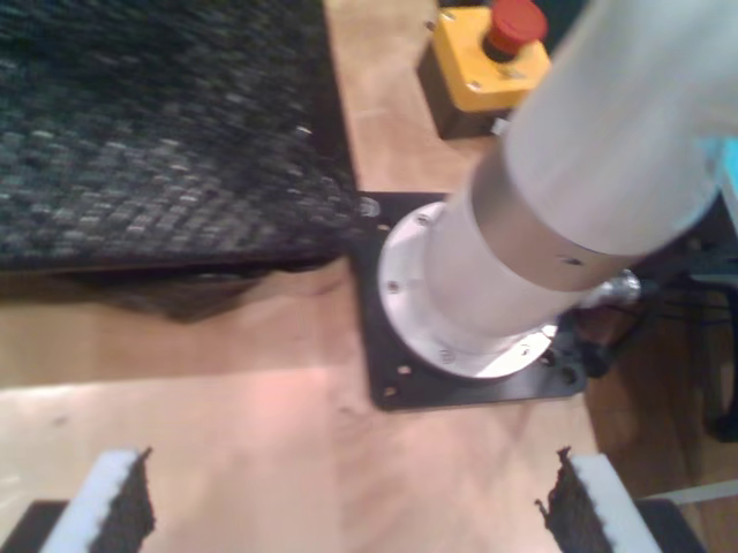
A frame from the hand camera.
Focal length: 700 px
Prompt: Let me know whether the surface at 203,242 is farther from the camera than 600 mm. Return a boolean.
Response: False

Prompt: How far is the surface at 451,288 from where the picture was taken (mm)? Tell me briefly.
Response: Depth: 388 mm.

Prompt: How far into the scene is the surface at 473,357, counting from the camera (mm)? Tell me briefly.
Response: It's about 431 mm away.

